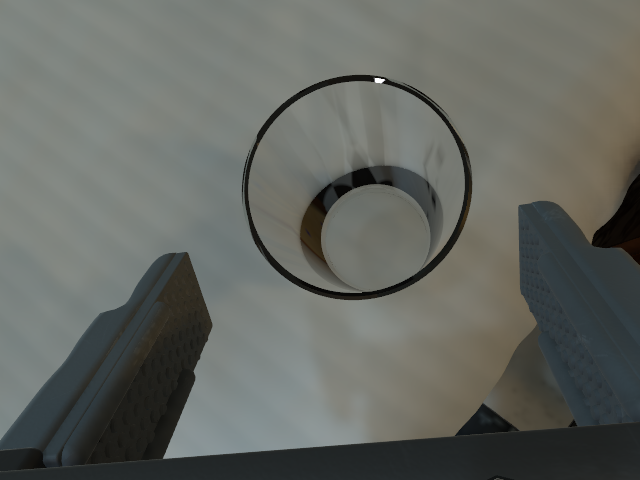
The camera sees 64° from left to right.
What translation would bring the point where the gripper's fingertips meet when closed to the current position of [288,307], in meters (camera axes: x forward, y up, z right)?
(0.130, -0.028, -0.027)

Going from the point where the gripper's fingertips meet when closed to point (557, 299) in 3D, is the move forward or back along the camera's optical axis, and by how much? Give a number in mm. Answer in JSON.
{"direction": "back", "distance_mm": 48}

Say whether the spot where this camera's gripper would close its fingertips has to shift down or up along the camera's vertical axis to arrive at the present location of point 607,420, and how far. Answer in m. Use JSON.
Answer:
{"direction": "down", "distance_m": 0.024}

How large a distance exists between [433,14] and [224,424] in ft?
0.844

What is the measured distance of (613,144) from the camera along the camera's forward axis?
0.919 ft

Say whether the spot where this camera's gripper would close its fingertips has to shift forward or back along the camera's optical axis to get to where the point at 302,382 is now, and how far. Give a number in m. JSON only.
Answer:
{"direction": "forward", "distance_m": 0.124}

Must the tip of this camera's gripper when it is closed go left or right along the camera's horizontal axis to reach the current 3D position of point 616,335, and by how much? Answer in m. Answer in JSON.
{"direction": "right", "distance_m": 0.041}

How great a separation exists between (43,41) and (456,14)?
0.264 m

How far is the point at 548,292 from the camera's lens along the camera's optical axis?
121mm

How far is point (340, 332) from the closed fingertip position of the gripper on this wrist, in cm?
13.0

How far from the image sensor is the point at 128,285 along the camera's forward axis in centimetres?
30.0

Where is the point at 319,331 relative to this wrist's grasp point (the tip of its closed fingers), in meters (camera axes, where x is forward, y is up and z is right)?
(0.125, -0.041, -0.010)

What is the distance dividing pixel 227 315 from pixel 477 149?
0.165m

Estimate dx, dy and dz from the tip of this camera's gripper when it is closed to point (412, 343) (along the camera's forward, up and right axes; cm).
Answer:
(11.9, -4.6, 3.9)

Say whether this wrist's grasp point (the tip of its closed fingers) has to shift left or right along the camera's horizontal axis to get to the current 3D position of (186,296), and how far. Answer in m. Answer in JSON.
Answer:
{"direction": "left", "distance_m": 0.048}

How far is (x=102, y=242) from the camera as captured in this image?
308 mm

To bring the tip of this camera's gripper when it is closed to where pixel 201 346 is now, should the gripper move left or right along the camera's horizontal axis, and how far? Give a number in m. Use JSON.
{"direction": "left", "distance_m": 0.045}

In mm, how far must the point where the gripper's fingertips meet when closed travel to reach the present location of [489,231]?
146

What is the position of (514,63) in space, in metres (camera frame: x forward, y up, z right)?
(0.281, 0.097, 0.107)

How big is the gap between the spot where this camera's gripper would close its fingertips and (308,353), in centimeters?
13.6
